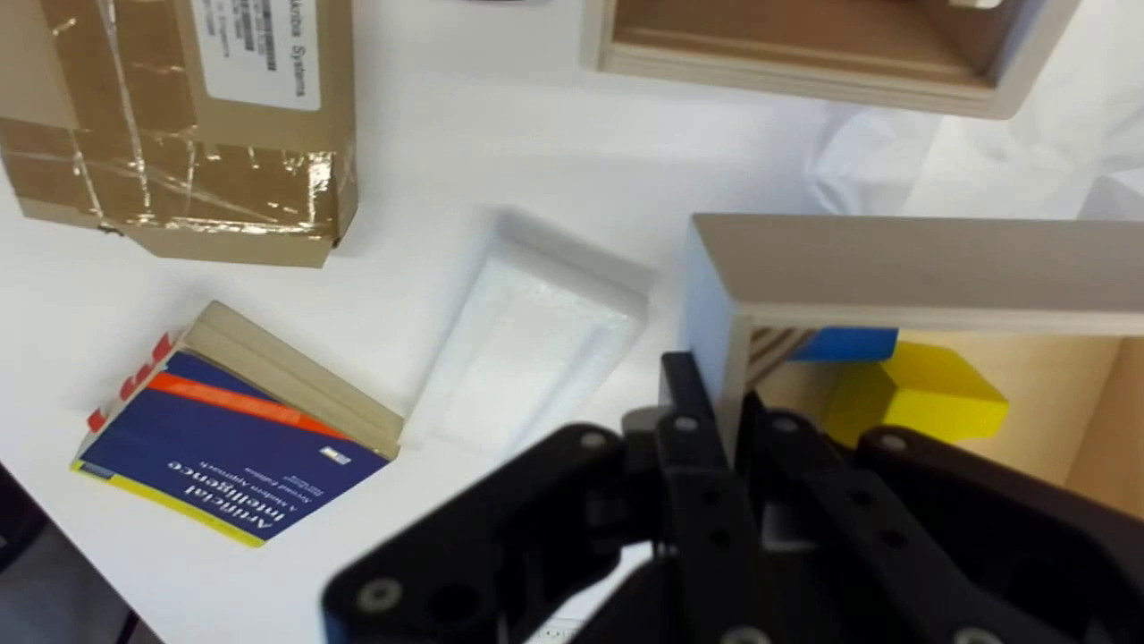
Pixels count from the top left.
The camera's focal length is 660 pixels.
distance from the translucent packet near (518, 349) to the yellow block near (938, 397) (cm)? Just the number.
33.9
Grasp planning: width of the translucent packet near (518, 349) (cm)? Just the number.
11.8
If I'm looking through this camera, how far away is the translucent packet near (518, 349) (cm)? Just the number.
47.8
